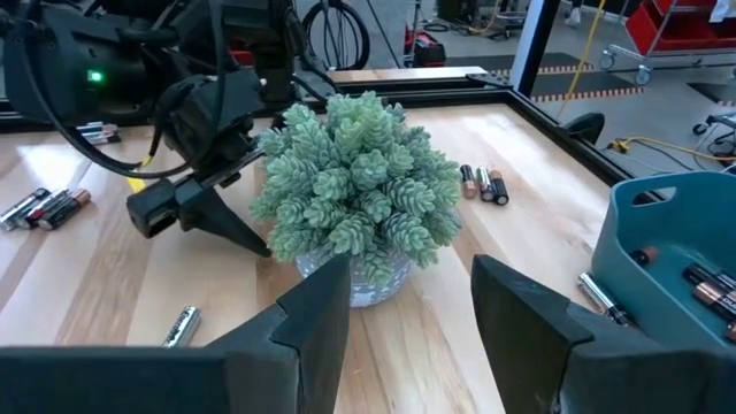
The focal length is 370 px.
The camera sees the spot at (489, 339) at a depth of 0.09 m.
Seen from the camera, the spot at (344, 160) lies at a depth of 0.22 m.
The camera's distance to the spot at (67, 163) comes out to 0.42 m.
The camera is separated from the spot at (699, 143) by 2.42 m.
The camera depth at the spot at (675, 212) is 0.33 m.
